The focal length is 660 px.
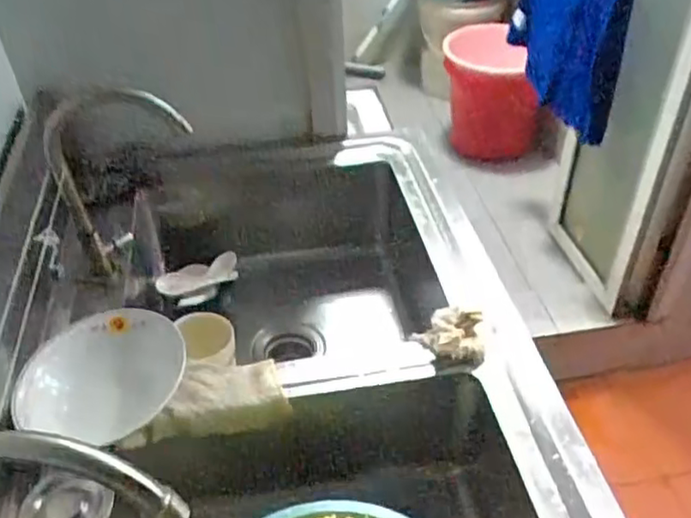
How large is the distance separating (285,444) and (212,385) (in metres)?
0.105

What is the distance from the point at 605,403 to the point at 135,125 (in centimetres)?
125.4

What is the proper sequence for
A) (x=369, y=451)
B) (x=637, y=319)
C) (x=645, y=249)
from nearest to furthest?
(x=369, y=451)
(x=645, y=249)
(x=637, y=319)

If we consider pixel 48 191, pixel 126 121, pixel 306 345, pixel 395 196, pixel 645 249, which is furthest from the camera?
pixel 645 249

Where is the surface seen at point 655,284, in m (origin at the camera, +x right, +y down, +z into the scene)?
(0.659, 0.054, 1.403)

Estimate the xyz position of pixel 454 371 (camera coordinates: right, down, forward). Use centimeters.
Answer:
(11.6, 12.0, 70.1)

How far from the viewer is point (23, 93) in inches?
36.80

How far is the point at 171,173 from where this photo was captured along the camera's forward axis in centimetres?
99.8

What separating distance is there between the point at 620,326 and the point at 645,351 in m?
0.143

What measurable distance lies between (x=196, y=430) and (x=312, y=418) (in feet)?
0.397

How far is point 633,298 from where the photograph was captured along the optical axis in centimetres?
141.6

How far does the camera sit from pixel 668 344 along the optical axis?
152.4 cm

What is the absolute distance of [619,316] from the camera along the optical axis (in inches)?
56.60

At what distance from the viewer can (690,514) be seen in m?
1.353

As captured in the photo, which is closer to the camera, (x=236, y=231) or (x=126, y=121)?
(x=126, y=121)

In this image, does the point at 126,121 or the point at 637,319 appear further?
the point at 637,319

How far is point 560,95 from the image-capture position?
4.728 feet

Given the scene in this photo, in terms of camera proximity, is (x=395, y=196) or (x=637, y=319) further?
(x=637, y=319)

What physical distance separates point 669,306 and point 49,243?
129.4 centimetres

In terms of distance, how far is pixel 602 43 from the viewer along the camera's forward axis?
1.280 m

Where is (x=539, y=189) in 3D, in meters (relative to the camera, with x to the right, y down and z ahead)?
(0.486, -0.173, 1.650)

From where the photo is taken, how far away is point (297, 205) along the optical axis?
105.1 centimetres

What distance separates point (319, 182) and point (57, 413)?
520mm
